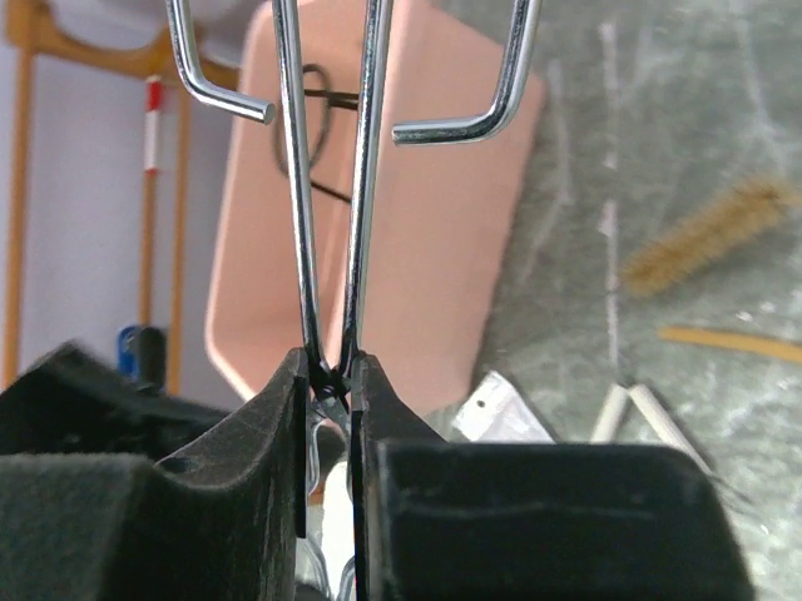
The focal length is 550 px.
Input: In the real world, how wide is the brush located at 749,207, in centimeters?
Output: 2.5 cm
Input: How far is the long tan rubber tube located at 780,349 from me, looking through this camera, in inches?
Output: 9.9 in
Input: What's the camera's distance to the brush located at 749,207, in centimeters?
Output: 26.1 cm
